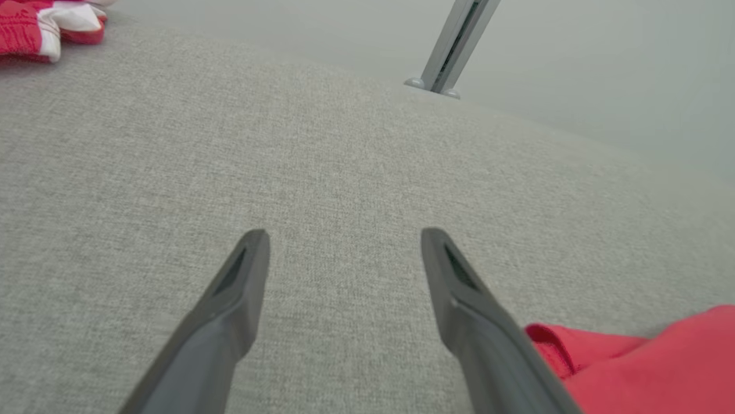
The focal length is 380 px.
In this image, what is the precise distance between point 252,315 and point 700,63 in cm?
93.5

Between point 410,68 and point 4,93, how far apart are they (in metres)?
0.607

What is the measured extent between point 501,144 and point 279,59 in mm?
200

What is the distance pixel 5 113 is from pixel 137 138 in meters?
0.063

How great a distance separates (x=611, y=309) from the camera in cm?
20.8

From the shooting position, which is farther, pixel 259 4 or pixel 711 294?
pixel 259 4

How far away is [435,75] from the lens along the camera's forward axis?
706 mm

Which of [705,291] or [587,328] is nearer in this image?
[587,328]

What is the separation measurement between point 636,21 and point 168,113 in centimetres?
75.9

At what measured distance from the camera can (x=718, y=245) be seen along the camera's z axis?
0.313 metres

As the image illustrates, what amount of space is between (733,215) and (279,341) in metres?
0.470

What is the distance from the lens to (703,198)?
1.289 feet

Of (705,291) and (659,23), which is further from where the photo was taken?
(659,23)

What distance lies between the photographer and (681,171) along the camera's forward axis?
1.434 ft

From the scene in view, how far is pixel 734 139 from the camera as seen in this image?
2.755 feet

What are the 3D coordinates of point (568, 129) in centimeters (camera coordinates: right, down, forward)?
(41.7, -16.1, 80.6)

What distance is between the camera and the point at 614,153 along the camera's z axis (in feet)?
1.335

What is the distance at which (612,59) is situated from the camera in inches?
27.21

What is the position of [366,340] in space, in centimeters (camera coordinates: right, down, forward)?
(-0.1, 5.1, 15.2)

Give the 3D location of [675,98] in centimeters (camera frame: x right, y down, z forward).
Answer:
(60.8, -21.5, 75.8)

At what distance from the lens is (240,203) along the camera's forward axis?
0.180 meters

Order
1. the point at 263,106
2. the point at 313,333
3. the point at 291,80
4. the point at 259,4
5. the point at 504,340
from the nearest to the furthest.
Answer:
1. the point at 504,340
2. the point at 313,333
3. the point at 263,106
4. the point at 291,80
5. the point at 259,4

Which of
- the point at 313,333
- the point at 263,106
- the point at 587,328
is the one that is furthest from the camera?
the point at 263,106
